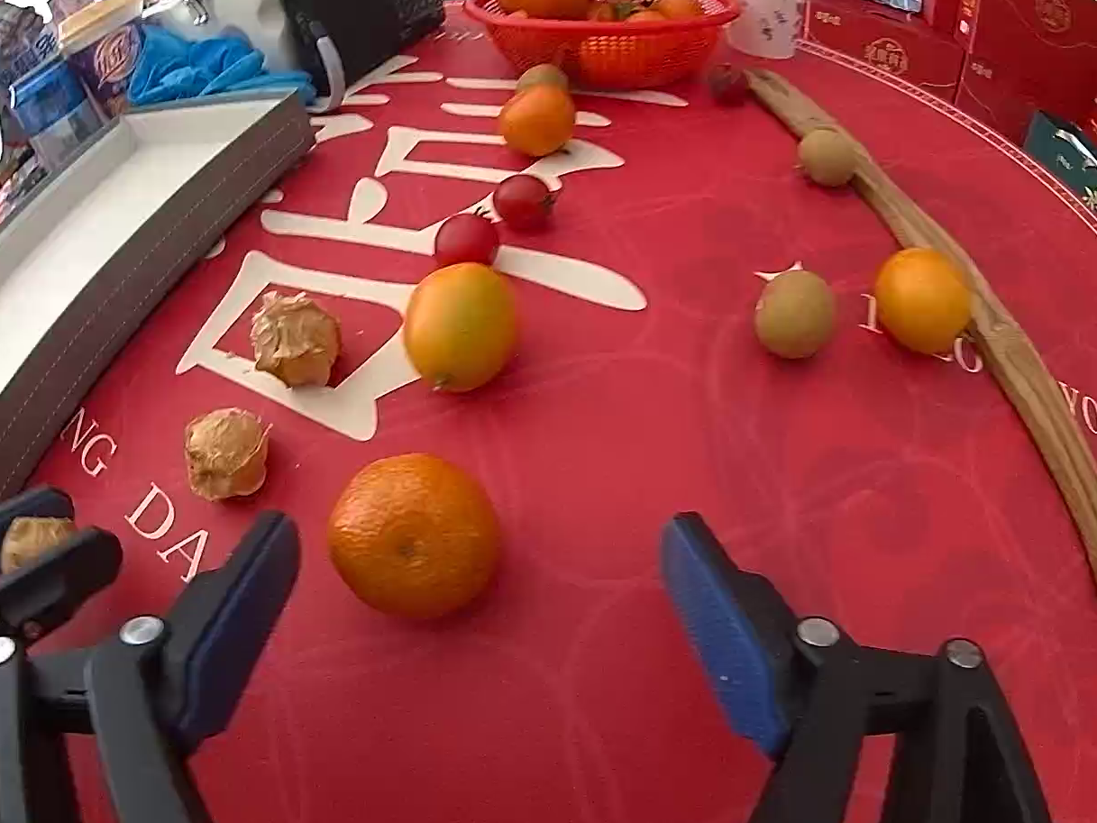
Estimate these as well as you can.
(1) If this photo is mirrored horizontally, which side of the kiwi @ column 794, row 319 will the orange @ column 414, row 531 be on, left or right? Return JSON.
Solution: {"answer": "right"}
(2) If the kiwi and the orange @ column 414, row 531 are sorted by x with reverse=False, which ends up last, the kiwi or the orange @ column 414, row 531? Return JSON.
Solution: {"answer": "the kiwi"}
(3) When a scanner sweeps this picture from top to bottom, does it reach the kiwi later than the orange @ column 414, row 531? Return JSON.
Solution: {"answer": "no"}
